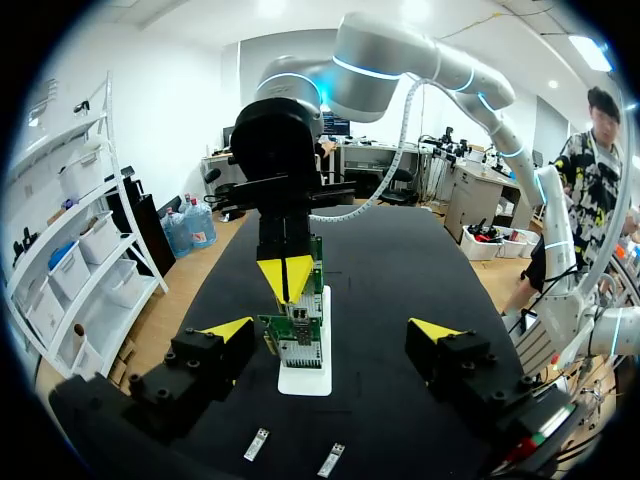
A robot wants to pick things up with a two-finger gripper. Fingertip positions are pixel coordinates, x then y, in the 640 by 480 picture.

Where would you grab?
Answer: [[257, 322], [327, 332]]

